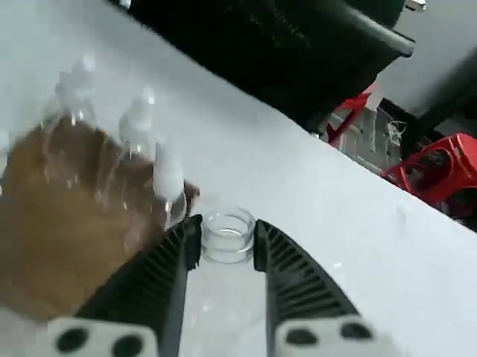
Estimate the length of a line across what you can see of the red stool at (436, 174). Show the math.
True size ≈ 26.0 cm
Endpoints: (425, 148), (447, 198)
Apparent size = sqrt((447 - 425)^2 + (198 - 148)^2) = 55 px
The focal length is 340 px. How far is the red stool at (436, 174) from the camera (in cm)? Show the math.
Depth = focal length * true size / apparent size = 340 * 26.0 / 55 = 160.7 cm
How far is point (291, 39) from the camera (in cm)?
50.9
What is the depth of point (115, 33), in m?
0.470
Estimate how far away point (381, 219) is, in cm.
50.9
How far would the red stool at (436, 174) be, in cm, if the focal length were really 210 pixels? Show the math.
Depth = focal length * true size / apparent size = 210 * 26.0 / 55 = 99.3 cm
